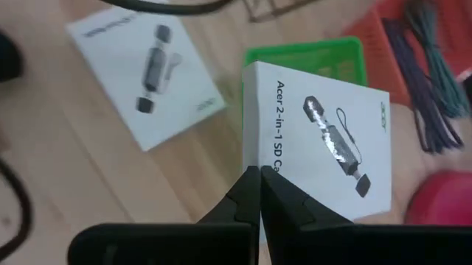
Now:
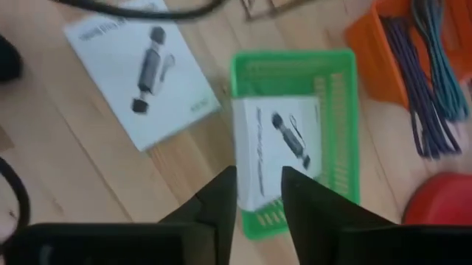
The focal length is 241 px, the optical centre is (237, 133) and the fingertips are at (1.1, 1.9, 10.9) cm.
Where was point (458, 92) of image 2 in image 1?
[457, 89]
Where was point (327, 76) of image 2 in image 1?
[335, 65]
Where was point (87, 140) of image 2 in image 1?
[89, 140]
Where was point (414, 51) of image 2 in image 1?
[411, 52]
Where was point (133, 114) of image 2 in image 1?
[138, 114]
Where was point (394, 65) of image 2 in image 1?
[396, 64]
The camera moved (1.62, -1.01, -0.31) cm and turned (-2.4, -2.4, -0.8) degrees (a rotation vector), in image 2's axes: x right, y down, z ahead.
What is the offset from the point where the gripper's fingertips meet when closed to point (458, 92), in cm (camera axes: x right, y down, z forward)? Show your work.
In image 1: (457, 89)
Lens distortion: small
Without the rotation = (457, 89) rotated by (2.4, 2.4, 0.8) degrees = (479, 80)
Parallax in x = 479 - 458 = 21 px
Pixels from centre = 479 - 237 = 242 px
Depth = (focal length * move right - pixels from centre * move ahead) / parallax = (241 * 1.62 - 242 * (-0.31)) / 21 = (390.42 - (-75.02)) / 21 = 465.44 / 21 = 22.2 cm
Right of the camera: about 20.6 cm
Down from the camera: about -3.8 cm
Offset = (right, down, depth) - fingertips = (20.6, -3.8, 22.2) - (1.1, 1.9, 10.9) = (19.5, -5.7, 11.3) cm
Between the fingers? no
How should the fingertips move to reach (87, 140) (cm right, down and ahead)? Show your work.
In image 1: (89, 140)
Lens distortion: small
Without the rotation = (89, 140) rotated by (2.4, 2.4, 0.8) degrees = (103, 128)
Parallax in x = 103 - 87 = 16 px
Pixels from centre = 103 - 237 = -134 px
Depth = (focal length * move right - pixels from centre * move ahead) / parallax = (241 * 1.62 - (-134) * (-0.31)) / 16 = (390.42 - 41.54) / 16 = 348.88 / 16 = 21.8 cm
Right of the camera = (x - centre x) * depth / focal length = (87 - 237) * 21.8 / 241 = -13.6 cm
Down from the camera = (y - centre y) * depth / focal length = (140 - 133) * 21.8 / 241 = 0.6 cm
Offset = (right, down, depth) - fingertips = (-13.6, 0.6, 21.8) - (1.1, 1.9, 10.9) = (-14.7, -1.3, 10.9) cm
Between the fingers? no
